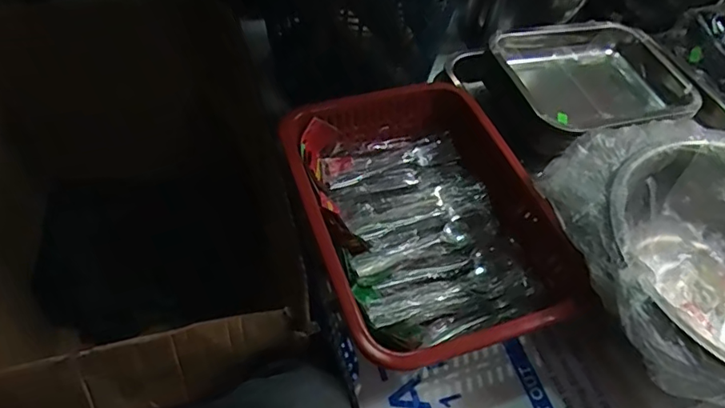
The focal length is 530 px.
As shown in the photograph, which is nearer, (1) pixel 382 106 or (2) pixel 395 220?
(2) pixel 395 220

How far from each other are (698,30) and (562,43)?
20.8 centimetres

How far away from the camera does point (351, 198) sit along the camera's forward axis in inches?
25.90

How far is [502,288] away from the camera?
0.576 meters

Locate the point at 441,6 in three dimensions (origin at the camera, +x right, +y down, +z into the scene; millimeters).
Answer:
(92, -229, 617)

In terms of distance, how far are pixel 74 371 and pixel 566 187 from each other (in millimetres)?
533

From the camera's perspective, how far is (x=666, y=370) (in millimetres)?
437

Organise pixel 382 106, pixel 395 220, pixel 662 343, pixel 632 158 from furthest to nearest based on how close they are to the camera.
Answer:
pixel 382 106 → pixel 395 220 → pixel 632 158 → pixel 662 343

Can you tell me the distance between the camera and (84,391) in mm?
550

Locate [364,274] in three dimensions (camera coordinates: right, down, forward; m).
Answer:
(0.002, 0.077, 0.581)

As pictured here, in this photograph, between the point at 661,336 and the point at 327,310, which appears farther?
the point at 327,310

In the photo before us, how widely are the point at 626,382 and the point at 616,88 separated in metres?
0.592

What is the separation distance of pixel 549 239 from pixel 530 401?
0.170m

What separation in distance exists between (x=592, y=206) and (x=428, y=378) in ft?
0.777

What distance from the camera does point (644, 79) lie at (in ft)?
2.425

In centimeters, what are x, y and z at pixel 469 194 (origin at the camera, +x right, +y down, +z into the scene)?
(13.1, -1.2, 65.0)

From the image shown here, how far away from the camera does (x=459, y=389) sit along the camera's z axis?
538 millimetres

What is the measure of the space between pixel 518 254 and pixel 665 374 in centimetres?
19.7

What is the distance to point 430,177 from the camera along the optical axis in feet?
2.248

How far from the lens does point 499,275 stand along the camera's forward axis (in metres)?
0.584

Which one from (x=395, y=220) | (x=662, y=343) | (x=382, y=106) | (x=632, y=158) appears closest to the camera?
(x=662, y=343)

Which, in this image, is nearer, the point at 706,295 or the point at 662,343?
the point at 662,343

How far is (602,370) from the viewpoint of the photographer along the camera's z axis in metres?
0.542
